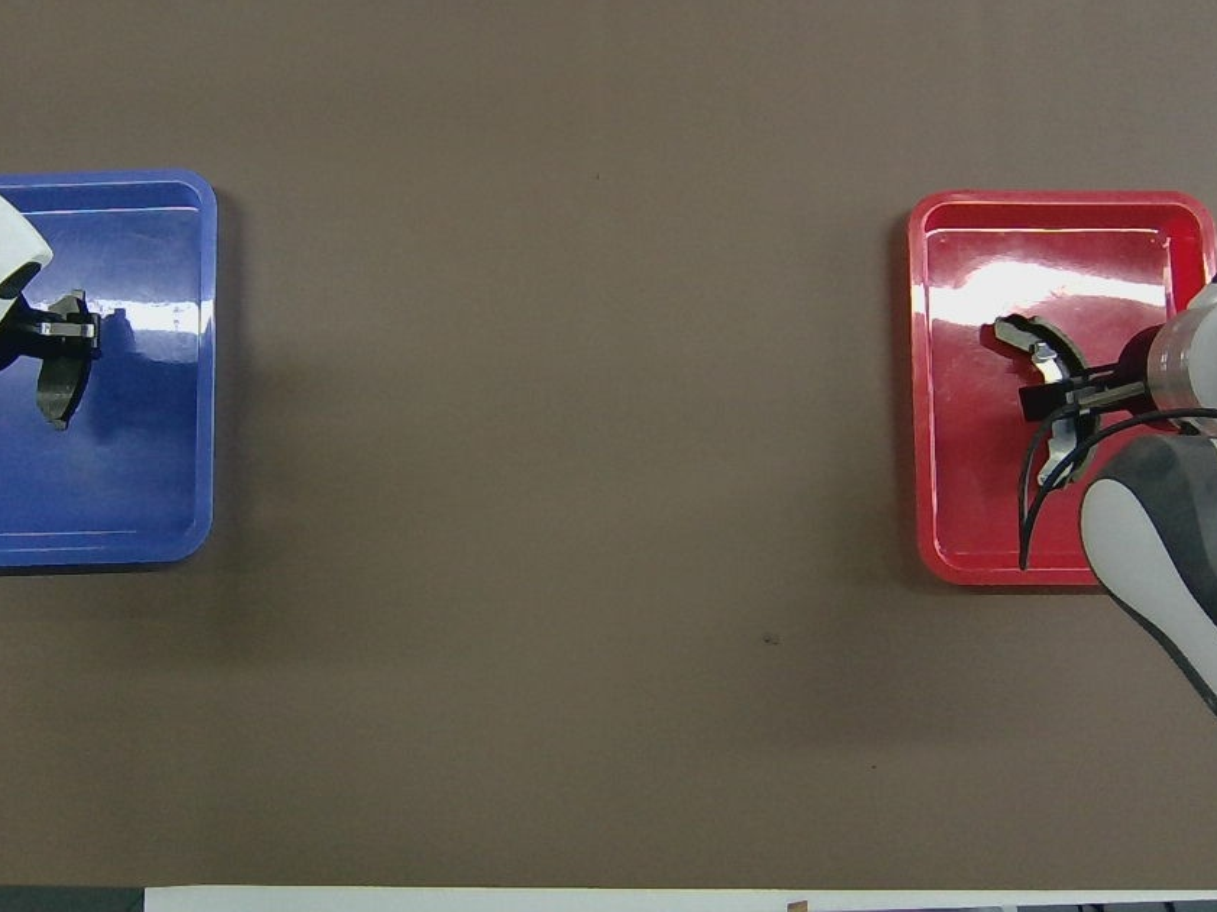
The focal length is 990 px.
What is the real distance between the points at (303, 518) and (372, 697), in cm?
16.1
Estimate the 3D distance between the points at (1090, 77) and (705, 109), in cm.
34.6
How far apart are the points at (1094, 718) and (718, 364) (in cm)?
42.7
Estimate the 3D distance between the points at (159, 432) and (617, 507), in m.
0.40
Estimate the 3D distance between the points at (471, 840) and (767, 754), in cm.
25.4
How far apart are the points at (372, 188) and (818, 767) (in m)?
0.62
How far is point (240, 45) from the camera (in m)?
0.89
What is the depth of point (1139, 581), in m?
0.50
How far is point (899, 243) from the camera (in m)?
0.87
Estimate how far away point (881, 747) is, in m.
0.82
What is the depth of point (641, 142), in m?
0.88
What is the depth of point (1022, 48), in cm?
88.9
